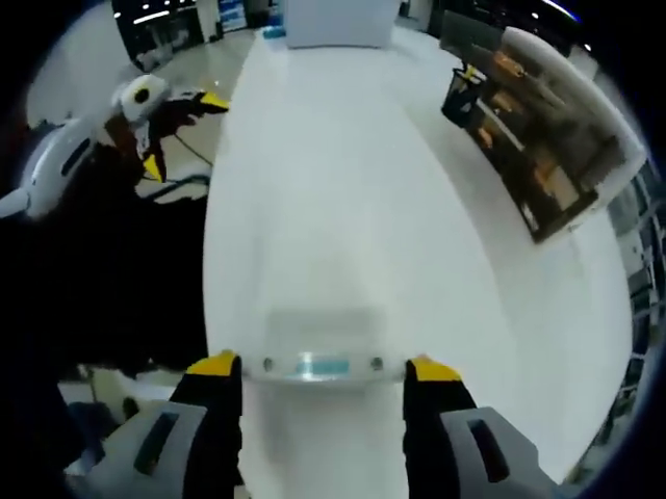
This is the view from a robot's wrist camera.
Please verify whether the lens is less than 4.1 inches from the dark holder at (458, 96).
no
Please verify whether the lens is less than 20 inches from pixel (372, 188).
yes
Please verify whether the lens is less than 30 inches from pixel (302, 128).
yes
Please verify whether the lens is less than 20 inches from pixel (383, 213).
yes
